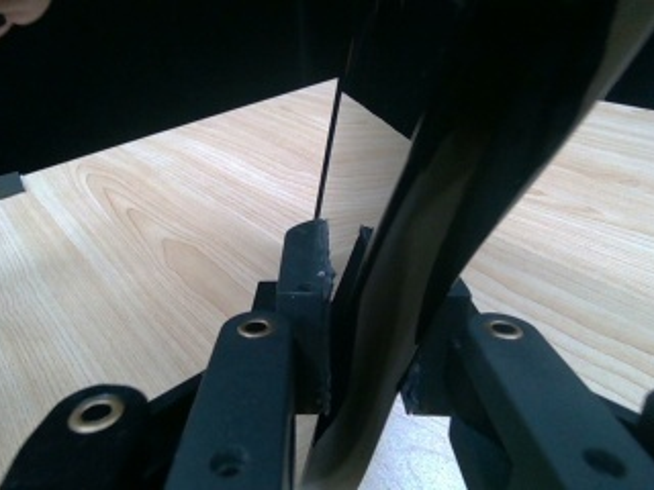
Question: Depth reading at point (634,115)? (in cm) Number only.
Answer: 44.0

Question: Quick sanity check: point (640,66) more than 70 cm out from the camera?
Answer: Yes

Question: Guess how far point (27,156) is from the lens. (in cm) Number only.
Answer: 89.8

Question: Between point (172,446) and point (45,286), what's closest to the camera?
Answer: point (172,446)

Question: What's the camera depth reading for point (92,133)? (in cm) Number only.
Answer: 96.7

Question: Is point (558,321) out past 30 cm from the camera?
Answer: No

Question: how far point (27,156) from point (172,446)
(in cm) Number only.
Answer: 104.6

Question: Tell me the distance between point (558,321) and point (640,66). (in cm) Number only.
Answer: 177.7

